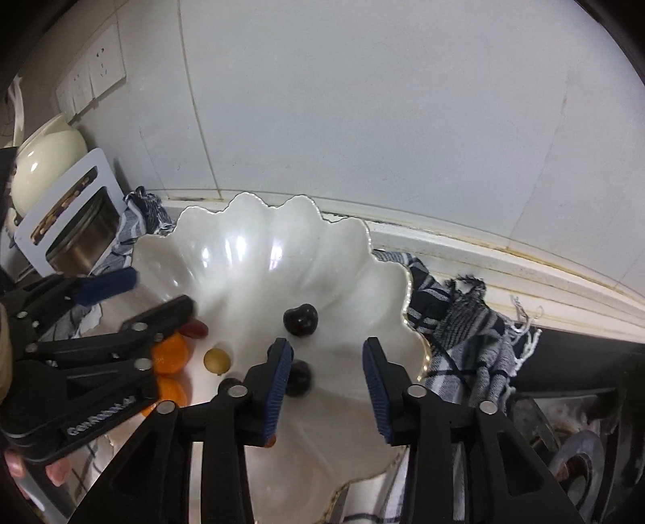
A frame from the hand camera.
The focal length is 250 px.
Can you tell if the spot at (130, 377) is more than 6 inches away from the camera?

no

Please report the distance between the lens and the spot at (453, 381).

17.2 centimetres

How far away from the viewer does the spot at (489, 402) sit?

6.3 centimetres

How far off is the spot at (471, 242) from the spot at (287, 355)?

22.3 centimetres

